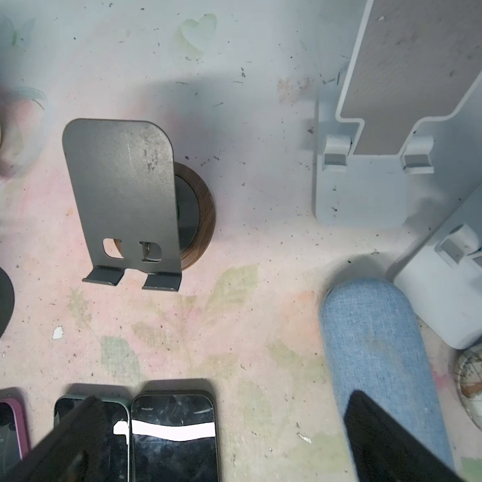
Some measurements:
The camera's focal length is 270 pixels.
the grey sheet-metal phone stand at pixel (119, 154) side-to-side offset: Left 5.6 cm.
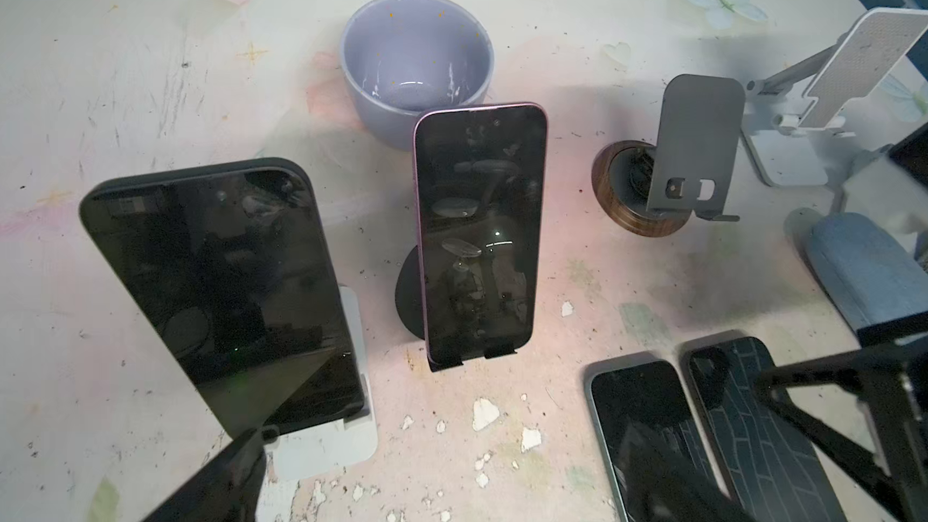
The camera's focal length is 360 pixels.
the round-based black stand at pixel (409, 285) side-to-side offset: Left 2.2 cm.
